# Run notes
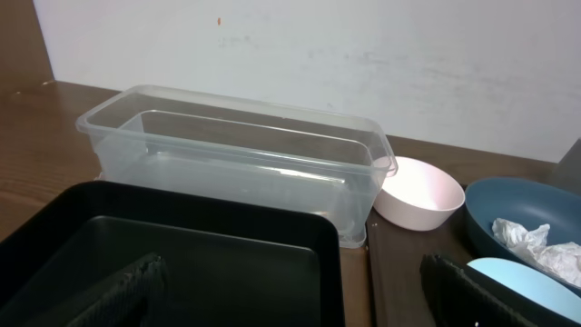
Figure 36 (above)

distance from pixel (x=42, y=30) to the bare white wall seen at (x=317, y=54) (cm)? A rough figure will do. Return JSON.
{"result_cm": 54}
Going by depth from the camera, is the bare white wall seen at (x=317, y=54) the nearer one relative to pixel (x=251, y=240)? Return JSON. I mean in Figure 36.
{"result": false}
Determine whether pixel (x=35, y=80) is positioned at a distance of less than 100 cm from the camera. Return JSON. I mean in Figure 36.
{"result": true}
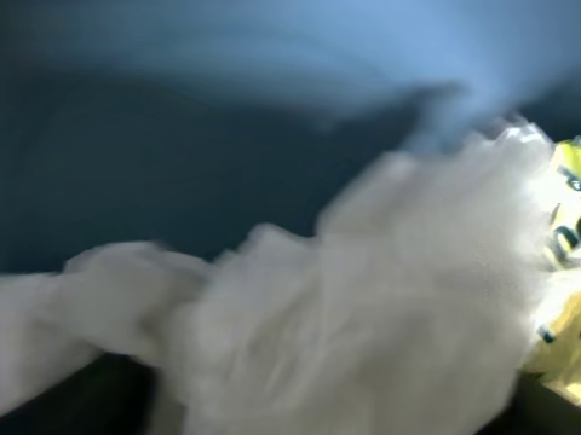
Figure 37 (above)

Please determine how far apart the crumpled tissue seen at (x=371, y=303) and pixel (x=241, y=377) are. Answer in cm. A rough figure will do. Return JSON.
{"result_cm": 3}
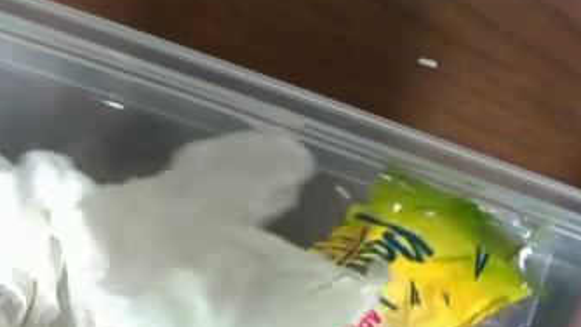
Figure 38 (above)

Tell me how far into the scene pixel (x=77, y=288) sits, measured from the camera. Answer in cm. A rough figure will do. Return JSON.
{"result_cm": 15}
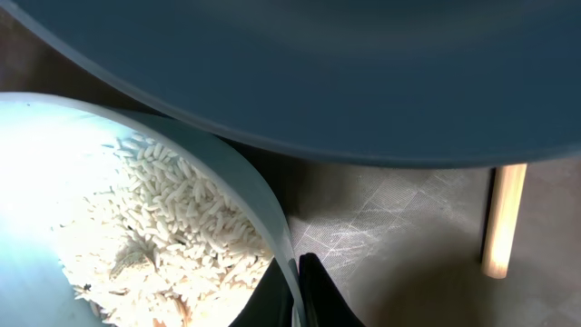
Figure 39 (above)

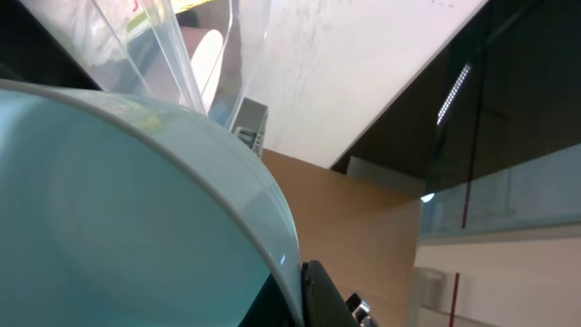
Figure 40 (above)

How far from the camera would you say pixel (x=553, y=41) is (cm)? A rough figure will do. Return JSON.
{"result_cm": 109}
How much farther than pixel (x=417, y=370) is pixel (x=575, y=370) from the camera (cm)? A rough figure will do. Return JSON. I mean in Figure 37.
{"result_cm": 3}
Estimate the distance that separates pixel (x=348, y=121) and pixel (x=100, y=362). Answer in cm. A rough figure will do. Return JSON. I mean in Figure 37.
{"result_cm": 7}
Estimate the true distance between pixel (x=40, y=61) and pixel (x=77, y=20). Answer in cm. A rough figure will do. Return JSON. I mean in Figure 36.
{"result_cm": 12}
